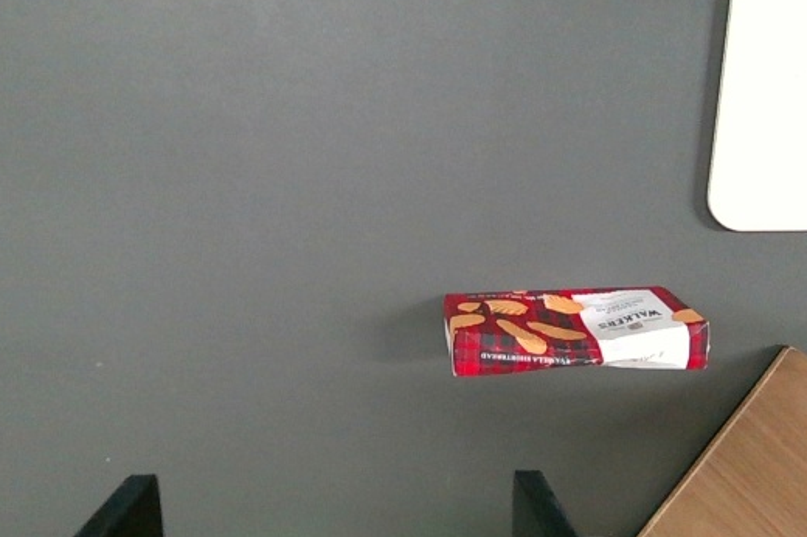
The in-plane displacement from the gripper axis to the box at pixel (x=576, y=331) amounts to 186 mm right and 45 mm down.
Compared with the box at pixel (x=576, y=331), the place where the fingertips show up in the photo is lower.
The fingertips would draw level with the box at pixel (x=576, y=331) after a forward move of 350 mm.
